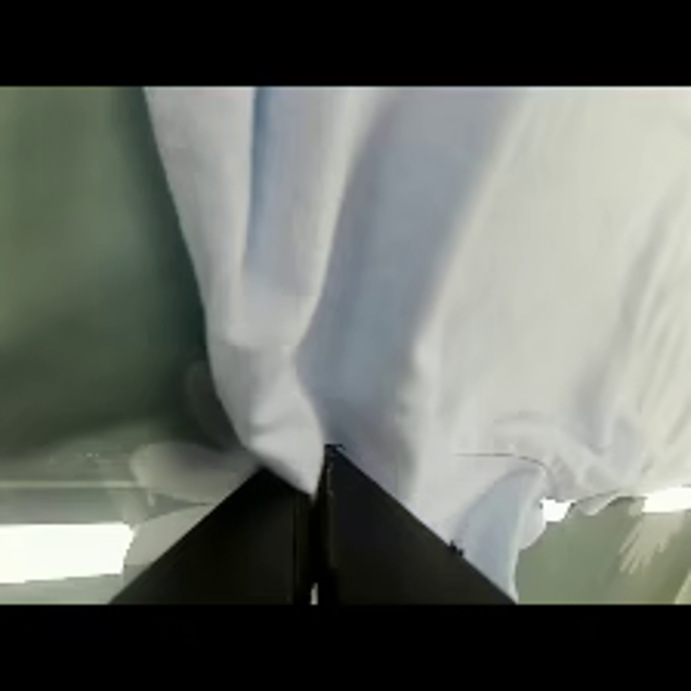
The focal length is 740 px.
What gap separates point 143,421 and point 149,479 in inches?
0.60

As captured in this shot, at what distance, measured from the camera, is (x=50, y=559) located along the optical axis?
0.509ft

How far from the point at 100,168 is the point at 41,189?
11 mm

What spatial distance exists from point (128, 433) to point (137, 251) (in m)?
0.039

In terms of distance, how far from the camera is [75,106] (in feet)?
0.410

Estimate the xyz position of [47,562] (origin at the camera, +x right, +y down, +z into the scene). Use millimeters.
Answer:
(-57, 43, 155)

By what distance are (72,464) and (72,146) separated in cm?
6.3

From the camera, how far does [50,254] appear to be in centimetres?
13.1

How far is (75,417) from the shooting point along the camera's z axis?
0.481 ft

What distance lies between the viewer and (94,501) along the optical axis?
15.7 cm

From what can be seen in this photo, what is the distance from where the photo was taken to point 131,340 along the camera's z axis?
5.82 inches

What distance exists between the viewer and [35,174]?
12.4cm

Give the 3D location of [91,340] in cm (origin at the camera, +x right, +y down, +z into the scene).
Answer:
(-4.4, -0.3, 14.2)

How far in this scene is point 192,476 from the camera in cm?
17.2

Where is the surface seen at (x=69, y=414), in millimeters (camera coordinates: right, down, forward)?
(-50, 11, 145)

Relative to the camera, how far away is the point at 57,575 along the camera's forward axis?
6.20 inches
